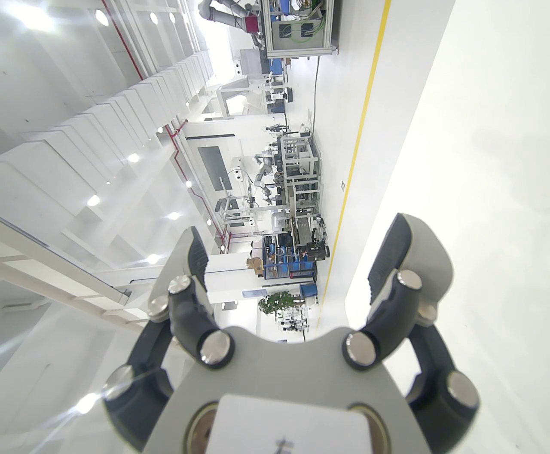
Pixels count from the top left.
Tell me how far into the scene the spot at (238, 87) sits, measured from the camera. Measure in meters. Depth: 6.238 m.
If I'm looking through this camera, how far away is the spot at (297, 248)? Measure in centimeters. The depth is 474.1 cm.
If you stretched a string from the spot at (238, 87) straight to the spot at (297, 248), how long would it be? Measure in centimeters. 551.3 cm or so.
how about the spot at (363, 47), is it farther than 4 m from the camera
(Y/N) N
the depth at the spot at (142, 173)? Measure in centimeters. It's roughly 471.5 cm from the lens.
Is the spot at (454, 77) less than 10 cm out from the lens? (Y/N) N
